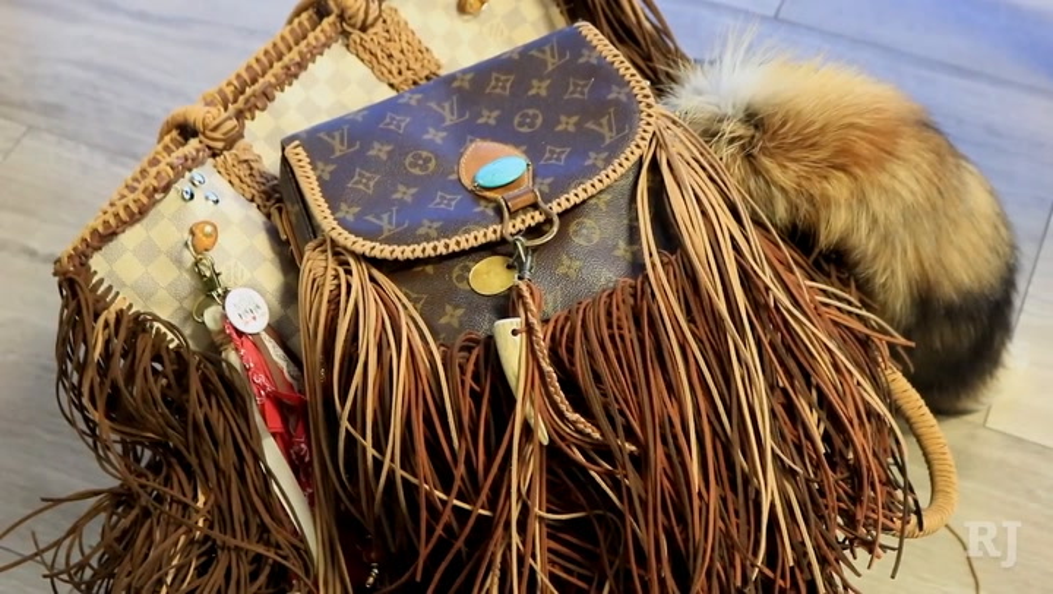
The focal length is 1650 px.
**How far is the fox fur pelt located at (869, 201) from where the picture was taken (inches)?**
around 40.3 inches

**How far off is the monogram flap located at (473, 151) from whoever took this picture (inches)?**
around 39.7 inches

**what depth is the gold metal clasp located at (205, 267) at
(Unit: inches)**
around 39.9 inches

**What's the camera depth reading for point (473, 313) (inches)?**
around 38.3 inches

**What's the distance to point (628, 113) from the camera position (inches)?**
around 40.2 inches

**How far into the scene is point (383, 458), counting from the camera (inches)?**
around 37.3 inches

**Camera distance of point (609, 411) (inches)?**
around 37.3 inches

**need distance the gold metal clasp located at (205, 267) to the monogram flap located at (473, 151)
(Unit: inches)**
around 7.1 inches

